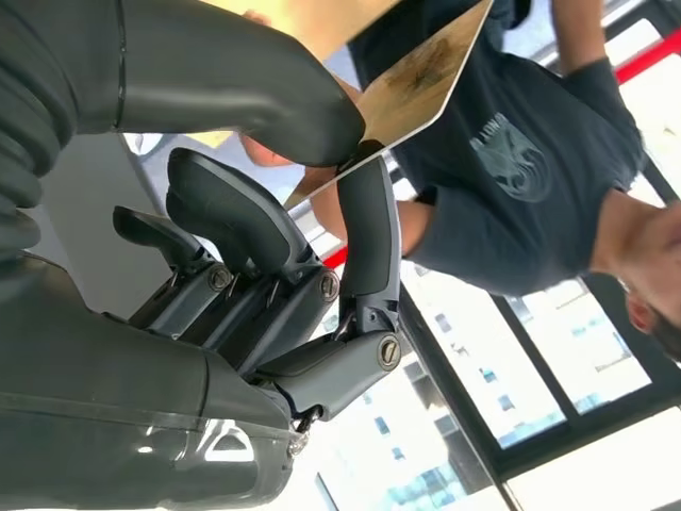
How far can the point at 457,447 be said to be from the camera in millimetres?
1821

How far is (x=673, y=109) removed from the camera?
1664 mm

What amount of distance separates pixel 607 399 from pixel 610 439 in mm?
143

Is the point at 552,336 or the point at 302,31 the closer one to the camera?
the point at 302,31

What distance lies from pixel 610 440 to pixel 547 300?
0.542 m

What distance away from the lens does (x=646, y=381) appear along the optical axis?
5.372 ft

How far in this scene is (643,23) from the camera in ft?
5.463

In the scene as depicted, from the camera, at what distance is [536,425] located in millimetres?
1737

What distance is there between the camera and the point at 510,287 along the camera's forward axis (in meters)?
0.604

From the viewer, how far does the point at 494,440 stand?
70.80 inches

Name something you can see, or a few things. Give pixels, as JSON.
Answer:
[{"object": "gold-patterned card", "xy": [417, 69]}]

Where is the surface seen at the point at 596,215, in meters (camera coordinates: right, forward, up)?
(0.335, 0.606, 0.052)

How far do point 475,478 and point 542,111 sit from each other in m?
1.594

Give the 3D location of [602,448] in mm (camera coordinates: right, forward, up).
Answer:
(956, 1669, -705)

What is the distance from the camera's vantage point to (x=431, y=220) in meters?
0.552

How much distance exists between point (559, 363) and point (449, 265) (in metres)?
1.412
